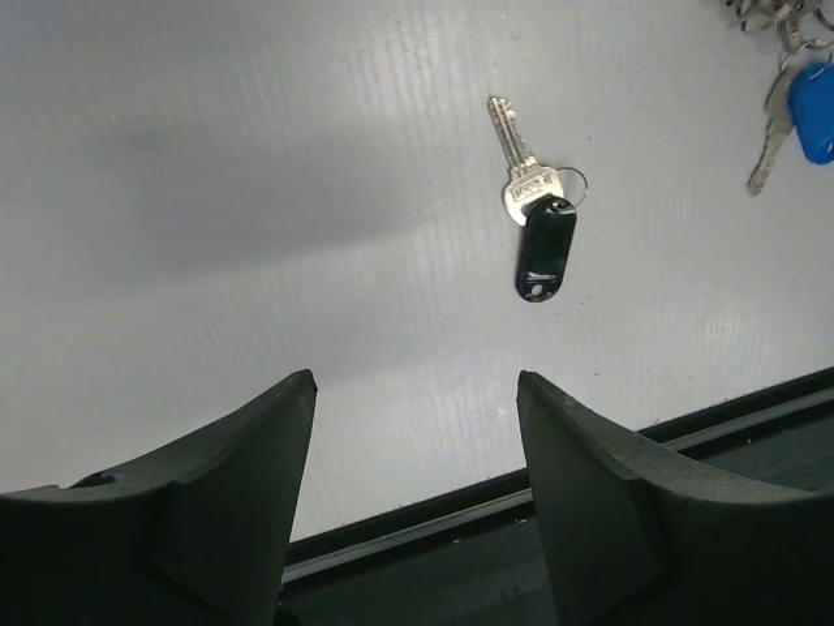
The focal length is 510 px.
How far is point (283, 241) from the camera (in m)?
0.194
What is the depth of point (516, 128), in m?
0.195
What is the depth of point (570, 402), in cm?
11.5
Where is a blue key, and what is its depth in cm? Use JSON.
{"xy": [812, 90], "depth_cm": 20.6}
